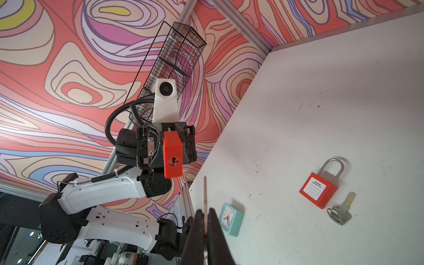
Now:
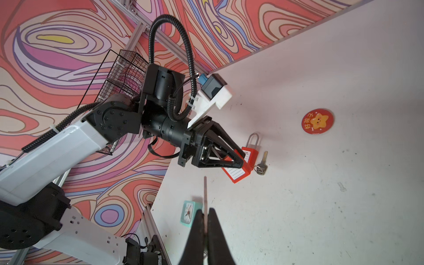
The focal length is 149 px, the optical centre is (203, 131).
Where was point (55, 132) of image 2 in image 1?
moved
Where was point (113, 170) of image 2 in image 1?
hidden
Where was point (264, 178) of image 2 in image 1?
[342, 231]
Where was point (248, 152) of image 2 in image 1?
[322, 185]
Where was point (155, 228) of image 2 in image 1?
[191, 210]
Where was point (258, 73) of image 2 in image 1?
[361, 64]
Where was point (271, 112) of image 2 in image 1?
[377, 135]
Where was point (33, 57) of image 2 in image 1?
[97, 32]
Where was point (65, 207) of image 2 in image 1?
moved
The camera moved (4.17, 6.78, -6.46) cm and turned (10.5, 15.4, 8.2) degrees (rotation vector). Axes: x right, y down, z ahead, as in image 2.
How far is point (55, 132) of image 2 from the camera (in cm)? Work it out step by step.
Same point in image 1: it moved, so can't triangulate
Estimated depth ≈ 25.3 cm
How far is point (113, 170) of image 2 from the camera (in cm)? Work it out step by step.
Same point in image 1: hidden, so can't triangulate
Estimated depth ≈ 68.3 cm
